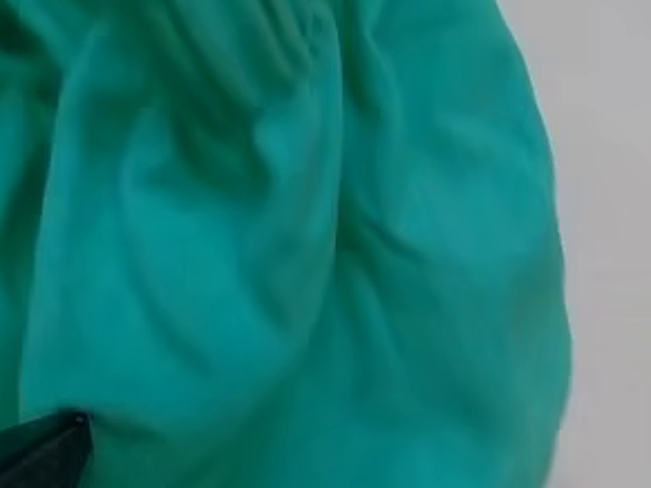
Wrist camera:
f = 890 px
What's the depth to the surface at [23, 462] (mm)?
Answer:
The camera is 82 mm from the surface at [23, 462].
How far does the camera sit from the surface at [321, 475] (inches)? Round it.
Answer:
Depth: 5 in.
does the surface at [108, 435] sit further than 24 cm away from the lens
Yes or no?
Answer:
No.
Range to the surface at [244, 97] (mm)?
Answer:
The surface at [244, 97] sits about 115 mm away.
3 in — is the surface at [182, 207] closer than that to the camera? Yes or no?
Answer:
No.
